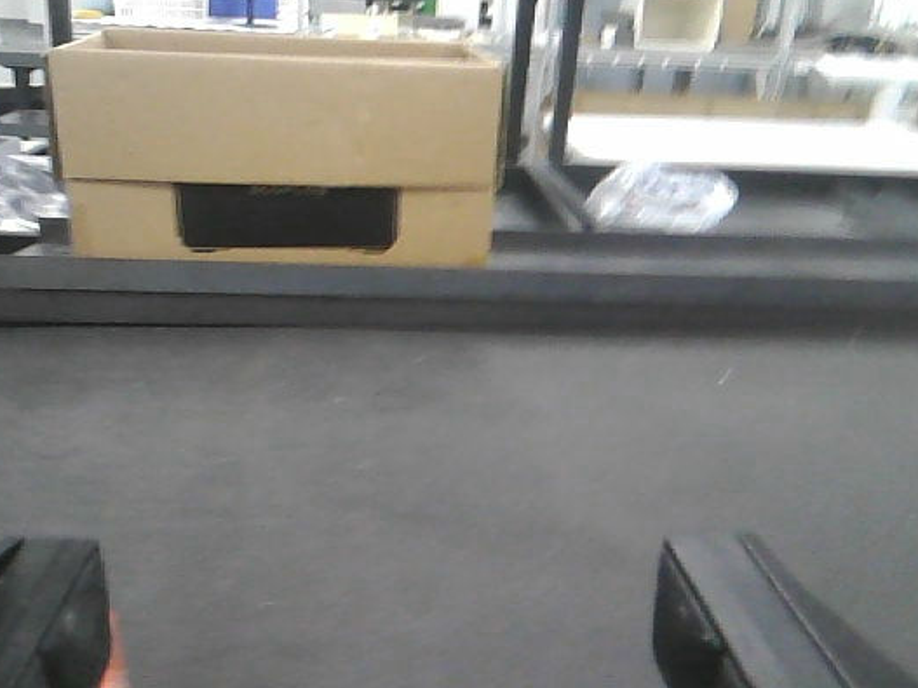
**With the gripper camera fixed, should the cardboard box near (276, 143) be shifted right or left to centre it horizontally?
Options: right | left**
right

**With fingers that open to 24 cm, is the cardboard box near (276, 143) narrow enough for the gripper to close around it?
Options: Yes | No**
No

